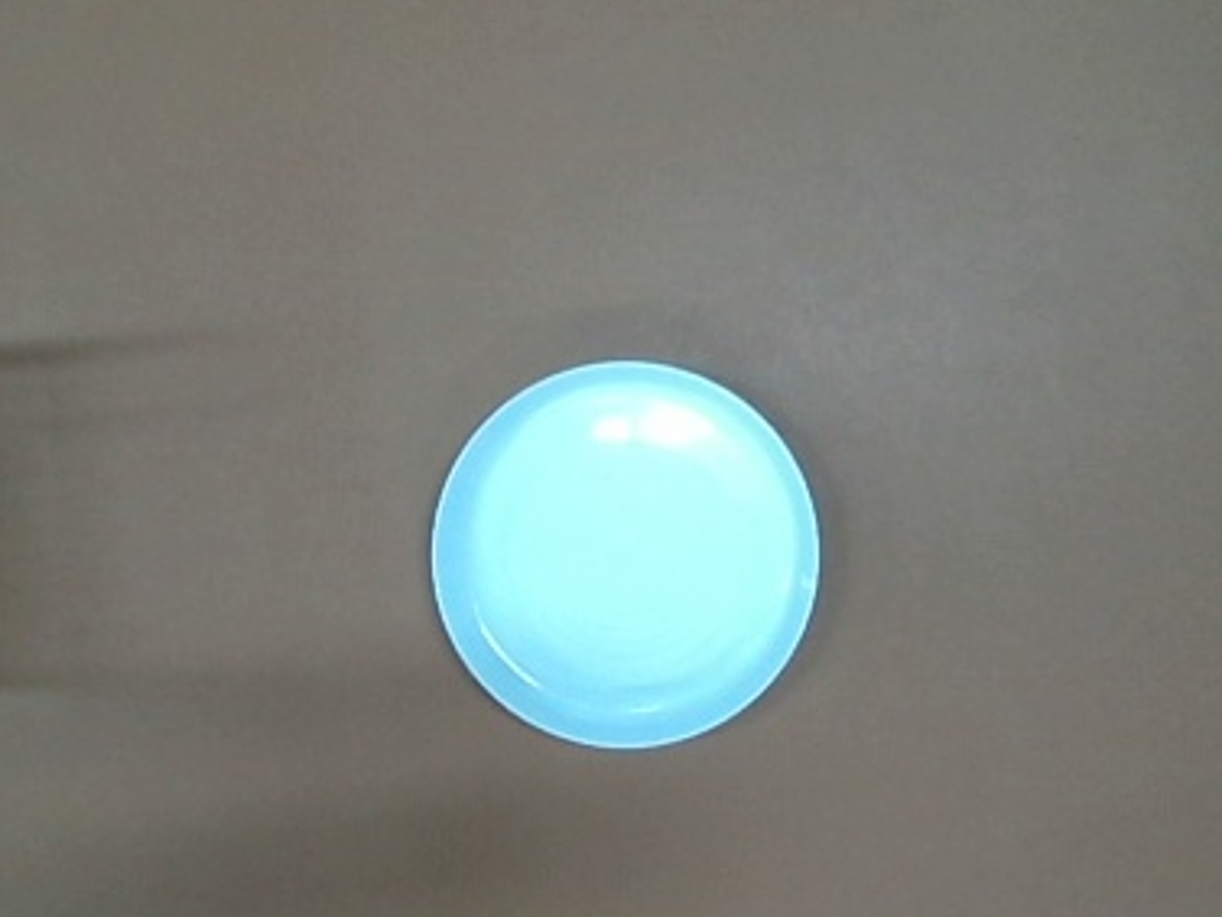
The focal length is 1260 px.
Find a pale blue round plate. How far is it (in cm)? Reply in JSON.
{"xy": [625, 557], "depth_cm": 61.0}
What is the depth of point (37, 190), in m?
0.608
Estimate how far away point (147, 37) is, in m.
0.598
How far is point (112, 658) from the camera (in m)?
0.629
